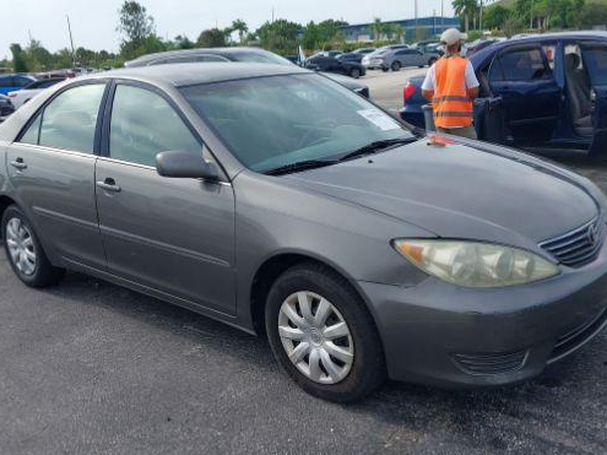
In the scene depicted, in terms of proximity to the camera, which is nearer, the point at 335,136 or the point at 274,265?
the point at 274,265

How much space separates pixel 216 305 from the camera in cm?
351

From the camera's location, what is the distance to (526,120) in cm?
769

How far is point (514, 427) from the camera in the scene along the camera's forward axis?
2.88 meters

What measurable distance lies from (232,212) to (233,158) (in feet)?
1.00

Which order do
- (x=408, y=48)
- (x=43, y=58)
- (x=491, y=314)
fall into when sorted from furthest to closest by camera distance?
(x=43, y=58) → (x=408, y=48) → (x=491, y=314)

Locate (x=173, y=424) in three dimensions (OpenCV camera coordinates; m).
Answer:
(-0.61, 0.92, 3.09)

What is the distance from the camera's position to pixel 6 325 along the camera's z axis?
4.37 m

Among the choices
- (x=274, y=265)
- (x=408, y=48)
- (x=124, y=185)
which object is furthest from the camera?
(x=408, y=48)

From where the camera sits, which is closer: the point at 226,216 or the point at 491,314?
the point at 491,314

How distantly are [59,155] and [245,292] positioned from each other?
1803mm

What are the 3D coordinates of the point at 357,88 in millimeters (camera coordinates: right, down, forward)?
(861, -2217, 10714)

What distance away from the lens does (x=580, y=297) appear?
282cm

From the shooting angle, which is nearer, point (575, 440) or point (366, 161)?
point (575, 440)

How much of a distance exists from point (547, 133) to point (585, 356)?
4812mm

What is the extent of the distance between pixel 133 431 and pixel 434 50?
5148 centimetres

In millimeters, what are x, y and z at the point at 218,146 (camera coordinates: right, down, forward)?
(-439, -419, 3449)

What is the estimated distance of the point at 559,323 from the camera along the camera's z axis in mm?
2763

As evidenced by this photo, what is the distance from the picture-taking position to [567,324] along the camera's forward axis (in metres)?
2.80

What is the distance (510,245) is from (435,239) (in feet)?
1.02

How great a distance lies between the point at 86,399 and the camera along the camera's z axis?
338 cm

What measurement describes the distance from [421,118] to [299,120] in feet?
16.4

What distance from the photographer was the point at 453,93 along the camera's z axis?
257 inches
